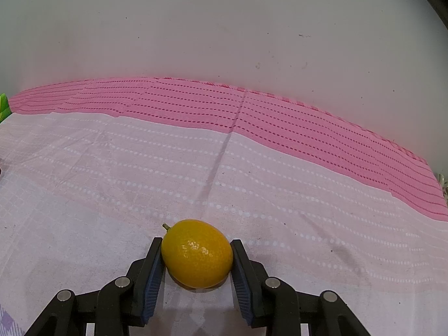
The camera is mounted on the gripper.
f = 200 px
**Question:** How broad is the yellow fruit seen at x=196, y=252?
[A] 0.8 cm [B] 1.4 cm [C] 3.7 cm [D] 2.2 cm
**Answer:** C

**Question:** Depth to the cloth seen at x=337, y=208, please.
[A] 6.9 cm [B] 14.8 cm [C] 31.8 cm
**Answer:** B

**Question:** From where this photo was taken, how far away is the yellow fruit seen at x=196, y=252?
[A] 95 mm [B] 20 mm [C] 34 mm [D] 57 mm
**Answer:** A

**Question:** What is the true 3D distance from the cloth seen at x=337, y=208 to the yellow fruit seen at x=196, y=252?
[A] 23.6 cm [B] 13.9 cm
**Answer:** B

